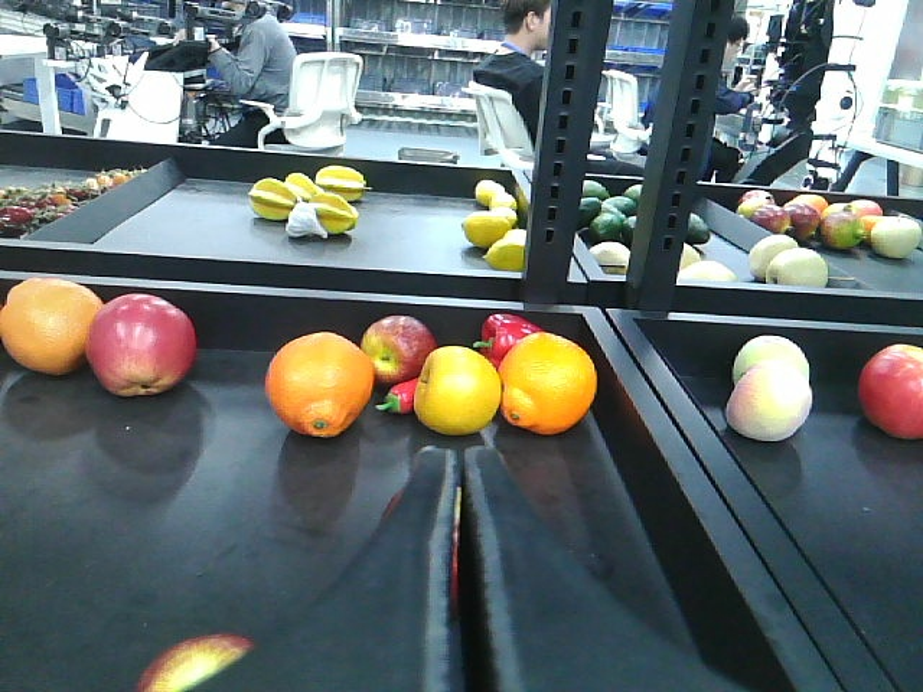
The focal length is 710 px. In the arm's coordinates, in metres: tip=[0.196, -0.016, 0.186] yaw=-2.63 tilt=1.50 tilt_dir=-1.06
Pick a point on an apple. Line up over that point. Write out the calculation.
Apple: at (196, 662)
Where the gripper would land: below the image
Offset right in the image ≈ -0.101 m
Offset up in the image ≈ 0.136 m
Image right, in the arm's axes = (cos(yaw), sin(yaw)) = (cos(-2.63), sin(-2.63)) = (-0.872, -0.490)
Image up, in the arm's axes = (-sin(yaw), cos(yaw)) = (0.490, -0.872)
Move = offset right × image right + offset up × image up = -0.101 × (-0.872, -0.490) + 0.136 × (0.490, -0.872) = (0.155, -0.069) m
New position = tip + move = (0.196, -0.016) + (0.155, -0.069) = (0.351, -0.085) m
Distance to move = √(0.155² + (-0.069)²) = 0.170 m
Already lined up (within 0.02 m)? 0.170 ≥ 0.02, so no
